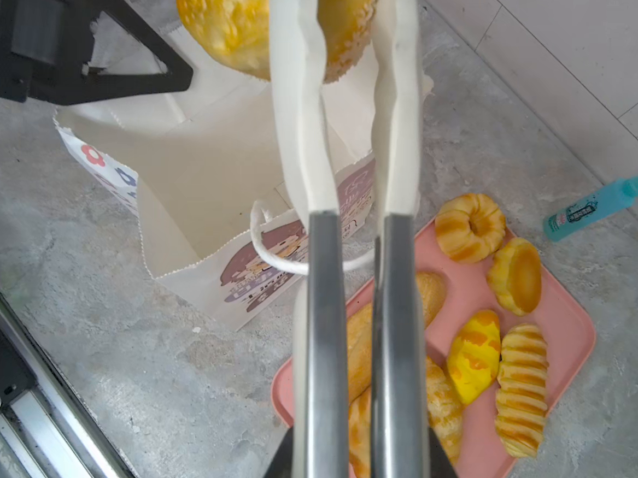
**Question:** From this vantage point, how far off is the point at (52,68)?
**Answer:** about 20.3 cm

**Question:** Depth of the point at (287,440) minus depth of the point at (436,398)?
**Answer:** about -32.0 cm

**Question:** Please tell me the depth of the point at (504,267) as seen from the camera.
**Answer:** about 43.7 cm

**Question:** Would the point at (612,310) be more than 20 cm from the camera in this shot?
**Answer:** yes

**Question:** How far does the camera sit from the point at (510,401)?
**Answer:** about 40.5 cm

